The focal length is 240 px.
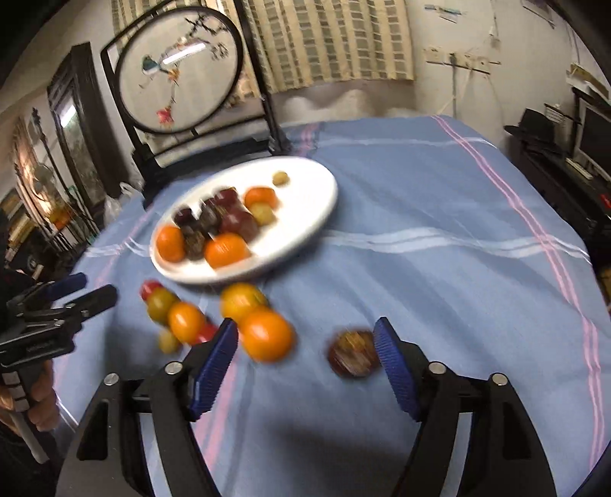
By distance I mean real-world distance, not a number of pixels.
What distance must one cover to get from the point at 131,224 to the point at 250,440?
0.491 m

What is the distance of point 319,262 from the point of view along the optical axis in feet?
0.749

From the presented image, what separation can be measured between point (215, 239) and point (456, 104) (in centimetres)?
114.5

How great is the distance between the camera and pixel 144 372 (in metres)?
0.173

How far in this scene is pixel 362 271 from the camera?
20.7cm

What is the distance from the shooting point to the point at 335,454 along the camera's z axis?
4.35 inches

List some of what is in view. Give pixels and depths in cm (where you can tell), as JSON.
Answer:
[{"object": "white plate", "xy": [306, 221]}, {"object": "dark brown fruit", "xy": [353, 359], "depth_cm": 13.8}]

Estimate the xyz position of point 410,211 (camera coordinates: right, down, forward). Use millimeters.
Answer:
(120, -56, 247)

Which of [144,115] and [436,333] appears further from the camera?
[144,115]

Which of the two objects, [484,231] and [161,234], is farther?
[161,234]

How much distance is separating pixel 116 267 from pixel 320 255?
1.065ft

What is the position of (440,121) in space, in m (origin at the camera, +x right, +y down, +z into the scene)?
(0.346, -0.358, 0.458)

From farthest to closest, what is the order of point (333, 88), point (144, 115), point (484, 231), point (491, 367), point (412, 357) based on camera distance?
point (333, 88) > point (144, 115) > point (484, 231) > point (491, 367) > point (412, 357)

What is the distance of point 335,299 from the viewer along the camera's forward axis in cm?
19.5

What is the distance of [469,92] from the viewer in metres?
0.664

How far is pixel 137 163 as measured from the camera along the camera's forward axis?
418 mm

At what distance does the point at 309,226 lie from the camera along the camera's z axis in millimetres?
213

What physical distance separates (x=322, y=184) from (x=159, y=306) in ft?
0.760
